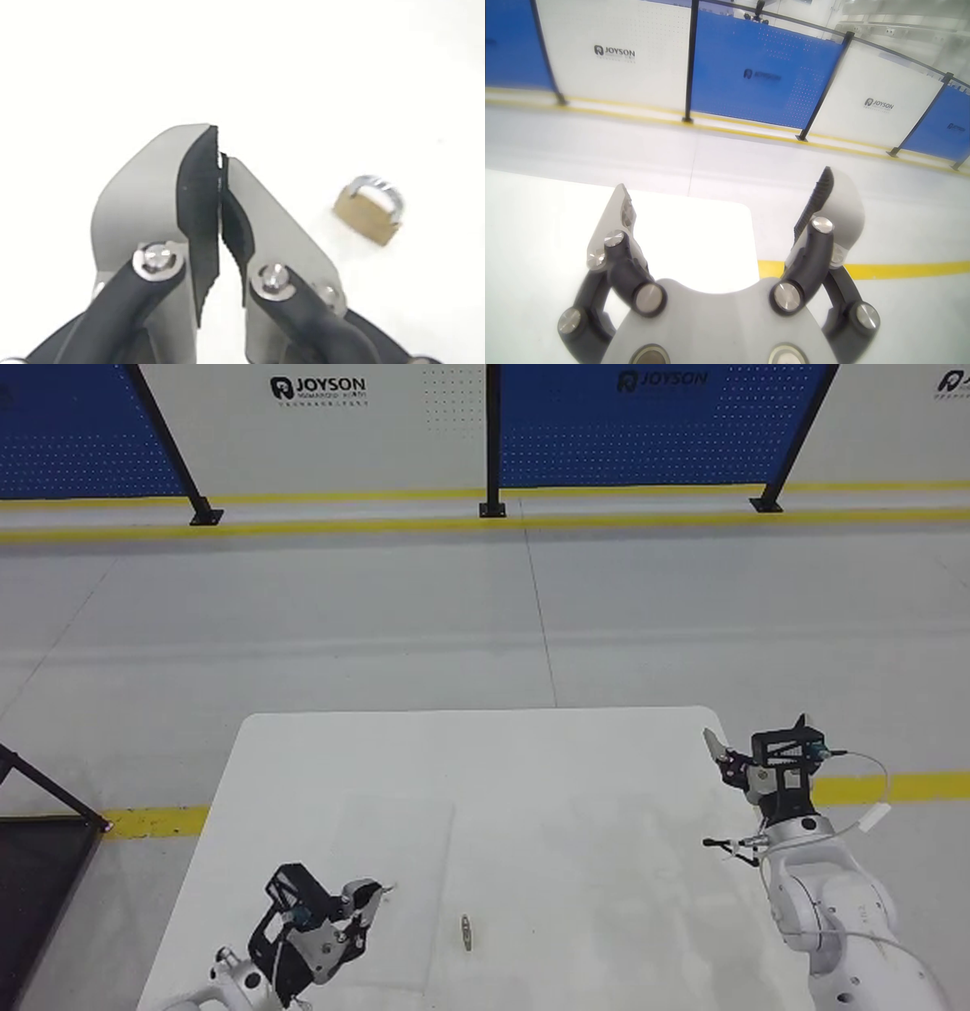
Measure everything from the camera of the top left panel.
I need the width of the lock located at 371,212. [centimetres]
About 4.3 cm across.

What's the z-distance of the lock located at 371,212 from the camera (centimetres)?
Around 28.6 cm.

